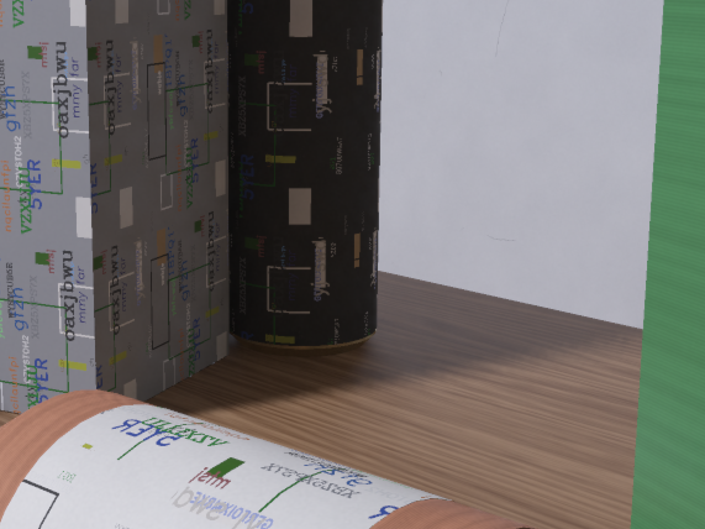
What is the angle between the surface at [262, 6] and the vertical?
0 degrees

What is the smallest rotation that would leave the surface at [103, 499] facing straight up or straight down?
38 degrees

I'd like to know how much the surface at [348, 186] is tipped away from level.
90 degrees

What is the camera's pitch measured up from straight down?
77 degrees

